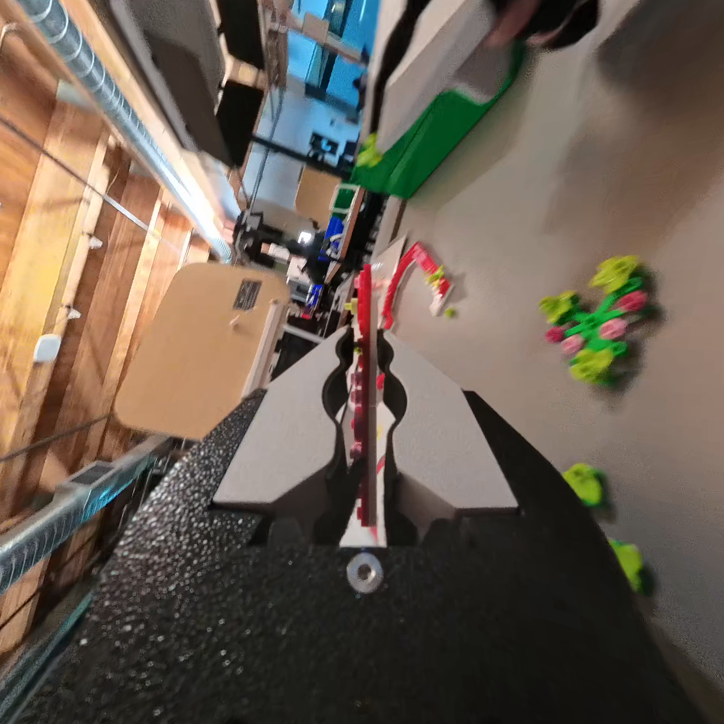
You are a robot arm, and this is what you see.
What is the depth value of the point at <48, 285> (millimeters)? About 2795 mm.
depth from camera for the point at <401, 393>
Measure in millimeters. 96 mm or so.
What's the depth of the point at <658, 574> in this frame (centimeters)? Approximately 9.1 cm.
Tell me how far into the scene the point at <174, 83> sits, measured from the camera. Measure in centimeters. Roughly 43.5 cm.
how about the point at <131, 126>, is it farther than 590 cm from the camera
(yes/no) No
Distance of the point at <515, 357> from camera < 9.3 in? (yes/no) Yes
